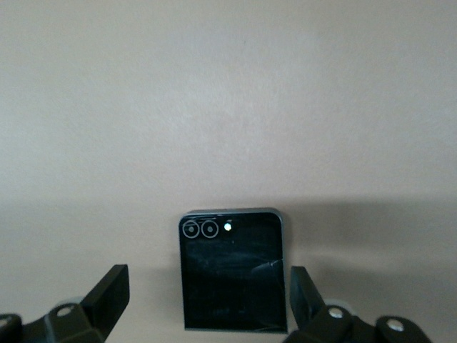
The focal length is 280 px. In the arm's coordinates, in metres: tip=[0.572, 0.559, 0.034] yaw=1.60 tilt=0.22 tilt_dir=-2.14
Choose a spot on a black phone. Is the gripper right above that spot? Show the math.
Black phone: pixel (232, 266)
Going straight down, the gripper lands at: (220, 260)
Gap right in the image ~ 0.008 m
Gap up in the image ~ -0.003 m
Image right, in the arm's axes = (cos(yaw), sin(yaw)) = (cos(1.60), sin(1.60)) = (-0.029, 1.000)
Image up, in the arm's axes = (-sin(yaw), cos(yaw)) = (-1.000, -0.029)
Move = gap right * image right + gap up * image up = 0.008 * (-0.029, 1.000) + (-0.003) * (-1.000, -0.029) = (0.003, 0.008) m
New position = tip + move = (0.572, 0.559) + (0.003, 0.008) = (0.575, 0.567) m
Length of the move = sqrt(0.003**2 + 0.008**2) = 0.009 m
Lined up (within 0.02 m)? 0.009 < 0.02, so yes
